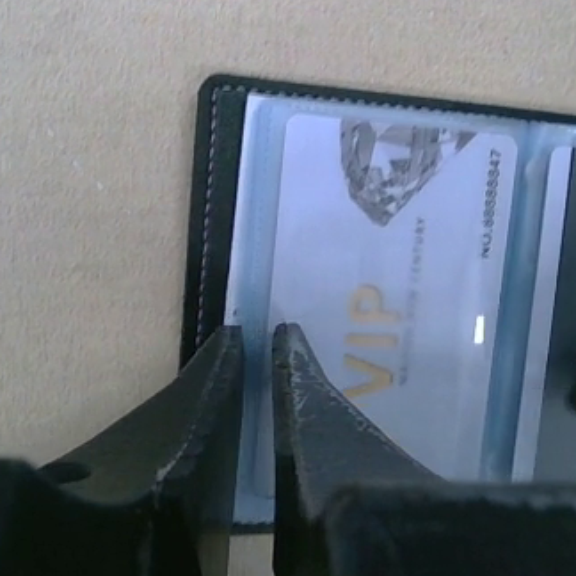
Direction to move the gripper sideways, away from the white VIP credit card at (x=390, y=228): left.
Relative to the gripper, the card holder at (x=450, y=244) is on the right.
